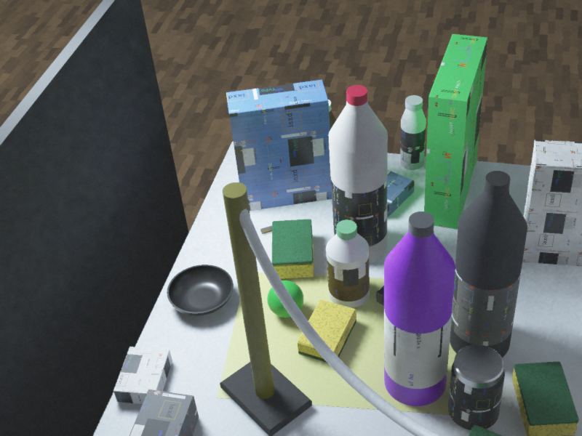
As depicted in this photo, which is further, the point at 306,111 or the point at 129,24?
the point at 129,24

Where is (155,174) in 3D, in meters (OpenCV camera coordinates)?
(-0.267, -0.085, 1.697)

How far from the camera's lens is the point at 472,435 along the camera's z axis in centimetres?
112.0

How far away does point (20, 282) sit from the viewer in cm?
124.2

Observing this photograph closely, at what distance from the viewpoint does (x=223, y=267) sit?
4.692ft

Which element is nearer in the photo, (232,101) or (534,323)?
(534,323)

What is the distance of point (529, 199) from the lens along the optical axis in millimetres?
1323

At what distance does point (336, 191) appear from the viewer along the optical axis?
1330mm

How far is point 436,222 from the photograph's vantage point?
4.794ft

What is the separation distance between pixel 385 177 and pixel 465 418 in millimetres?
383

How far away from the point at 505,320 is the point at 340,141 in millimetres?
347

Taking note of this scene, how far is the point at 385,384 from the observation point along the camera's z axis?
121.9 centimetres

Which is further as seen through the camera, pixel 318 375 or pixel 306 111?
pixel 306 111

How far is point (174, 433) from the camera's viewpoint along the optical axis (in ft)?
3.720

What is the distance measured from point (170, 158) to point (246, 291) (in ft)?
2.501

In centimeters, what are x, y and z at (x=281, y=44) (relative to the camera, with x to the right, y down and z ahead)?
(-3.9, -68.1, 338.2)

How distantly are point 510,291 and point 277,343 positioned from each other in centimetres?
35.9
